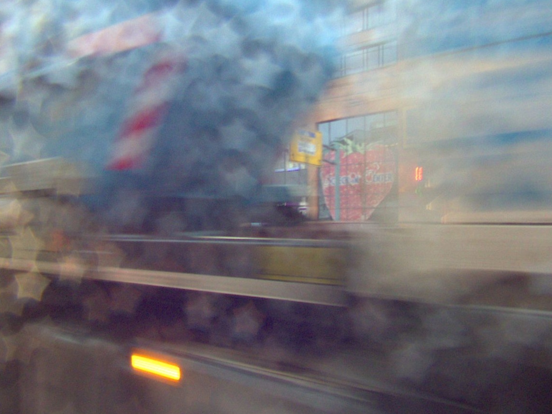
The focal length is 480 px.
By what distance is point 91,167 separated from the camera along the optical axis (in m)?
2.38

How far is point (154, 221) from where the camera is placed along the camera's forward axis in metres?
2.88

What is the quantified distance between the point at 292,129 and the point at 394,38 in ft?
7.48

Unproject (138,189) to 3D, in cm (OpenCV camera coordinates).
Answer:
(-80, -10, 271)

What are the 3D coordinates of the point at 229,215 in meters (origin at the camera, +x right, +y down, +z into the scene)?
(-0.35, 0.06, 3.50)

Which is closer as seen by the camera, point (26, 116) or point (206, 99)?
point (206, 99)

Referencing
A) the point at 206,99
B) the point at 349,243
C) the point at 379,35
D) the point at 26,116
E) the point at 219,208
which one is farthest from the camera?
the point at 219,208

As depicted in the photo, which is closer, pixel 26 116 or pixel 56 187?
pixel 56 187

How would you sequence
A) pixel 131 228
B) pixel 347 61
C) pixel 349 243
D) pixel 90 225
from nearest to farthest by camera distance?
pixel 347 61 → pixel 349 243 → pixel 90 225 → pixel 131 228

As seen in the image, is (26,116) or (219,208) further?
(219,208)

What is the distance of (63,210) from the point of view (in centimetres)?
230

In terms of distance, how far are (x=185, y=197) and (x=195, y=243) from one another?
1.04ft

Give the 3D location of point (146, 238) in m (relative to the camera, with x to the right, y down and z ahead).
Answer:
(-0.68, 0.16, 2.46)

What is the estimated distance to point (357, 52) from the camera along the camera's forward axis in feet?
4.02

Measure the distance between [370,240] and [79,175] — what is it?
1.35 metres

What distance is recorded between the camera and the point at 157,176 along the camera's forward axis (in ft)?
8.89

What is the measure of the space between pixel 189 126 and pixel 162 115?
0.16 m

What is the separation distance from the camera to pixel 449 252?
1.89m

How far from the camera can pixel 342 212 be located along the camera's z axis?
2229mm

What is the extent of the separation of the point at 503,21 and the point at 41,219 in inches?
82.6

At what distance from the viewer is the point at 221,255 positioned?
3.28 meters

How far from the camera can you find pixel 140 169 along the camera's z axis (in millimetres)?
2601

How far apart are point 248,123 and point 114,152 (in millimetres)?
1001
